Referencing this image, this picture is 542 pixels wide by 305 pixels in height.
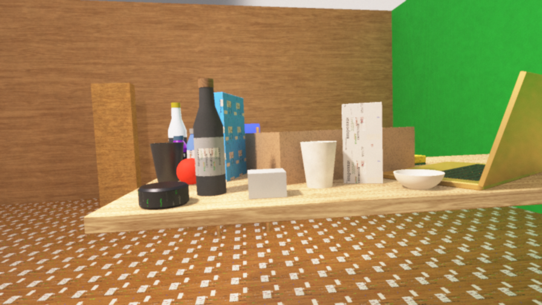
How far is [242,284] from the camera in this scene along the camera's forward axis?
152.4cm

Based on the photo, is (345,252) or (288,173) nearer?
(288,173)

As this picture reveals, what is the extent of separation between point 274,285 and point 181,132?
953 millimetres

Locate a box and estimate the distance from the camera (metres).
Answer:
(267, 183), 0.543 metres

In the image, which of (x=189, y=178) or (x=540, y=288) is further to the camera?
(x=540, y=288)

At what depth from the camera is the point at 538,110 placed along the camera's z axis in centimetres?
55.8

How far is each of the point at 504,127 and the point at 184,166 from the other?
63.4 cm

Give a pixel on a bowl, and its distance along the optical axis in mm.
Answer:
(418, 180), 548 mm

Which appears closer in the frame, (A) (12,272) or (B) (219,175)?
(B) (219,175)

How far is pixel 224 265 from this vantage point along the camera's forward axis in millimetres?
1748

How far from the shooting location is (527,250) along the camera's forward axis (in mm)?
1799

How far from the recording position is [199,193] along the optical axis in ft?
1.935

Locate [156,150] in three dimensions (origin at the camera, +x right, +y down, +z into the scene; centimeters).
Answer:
(-29.3, -0.5, 76.5)

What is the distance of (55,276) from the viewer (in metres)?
1.694

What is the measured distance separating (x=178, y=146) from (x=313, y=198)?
0.416 meters

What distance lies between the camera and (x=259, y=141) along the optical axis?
2.561 ft

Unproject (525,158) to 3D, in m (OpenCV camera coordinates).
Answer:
(0.520, 0.013, 0.610)

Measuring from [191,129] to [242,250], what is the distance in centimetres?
139.0

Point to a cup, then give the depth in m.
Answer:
(167, 160), 0.769 m

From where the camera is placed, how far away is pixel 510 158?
0.562 m
